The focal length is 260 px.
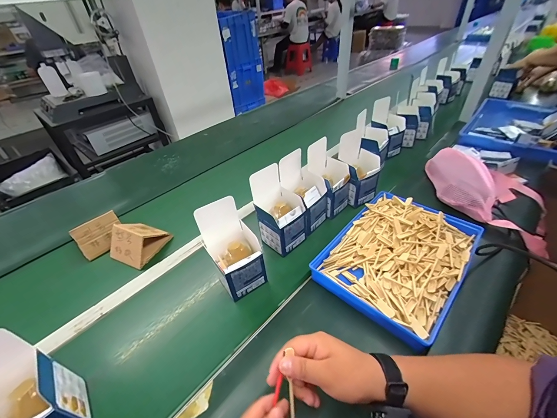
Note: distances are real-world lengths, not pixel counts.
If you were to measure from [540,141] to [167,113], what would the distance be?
7.302 feet

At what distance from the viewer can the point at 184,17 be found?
1862 millimetres

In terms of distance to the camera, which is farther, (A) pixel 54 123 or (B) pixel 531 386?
(A) pixel 54 123

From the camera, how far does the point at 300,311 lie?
1.608ft

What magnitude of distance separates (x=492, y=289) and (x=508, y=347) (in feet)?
1.066

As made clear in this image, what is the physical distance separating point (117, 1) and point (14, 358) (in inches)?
86.35

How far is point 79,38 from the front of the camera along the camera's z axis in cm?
166.6

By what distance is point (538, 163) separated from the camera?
0.702 metres

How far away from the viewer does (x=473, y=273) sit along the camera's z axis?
51.9 cm

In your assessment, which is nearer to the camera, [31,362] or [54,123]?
[31,362]

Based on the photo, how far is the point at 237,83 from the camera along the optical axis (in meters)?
2.378

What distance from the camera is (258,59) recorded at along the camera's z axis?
7.946ft

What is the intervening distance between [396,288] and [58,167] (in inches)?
104.48

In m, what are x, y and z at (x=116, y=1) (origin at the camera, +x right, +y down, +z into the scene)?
(-1.070, -1.374, 1.701)

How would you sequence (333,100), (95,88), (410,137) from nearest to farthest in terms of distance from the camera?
1. (410,137)
2. (333,100)
3. (95,88)

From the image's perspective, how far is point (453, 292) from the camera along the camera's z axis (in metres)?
0.452

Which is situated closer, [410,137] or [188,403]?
[188,403]

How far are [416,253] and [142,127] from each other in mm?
2135

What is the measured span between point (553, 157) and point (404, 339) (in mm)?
752

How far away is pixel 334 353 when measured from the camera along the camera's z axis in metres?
0.316

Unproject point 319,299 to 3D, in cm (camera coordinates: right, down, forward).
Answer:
(7.9, 17.6, 50.1)

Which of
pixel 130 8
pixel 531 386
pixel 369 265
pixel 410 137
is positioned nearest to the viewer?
pixel 531 386

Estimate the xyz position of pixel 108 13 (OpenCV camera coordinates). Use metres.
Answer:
(-1.160, -1.332, 1.754)
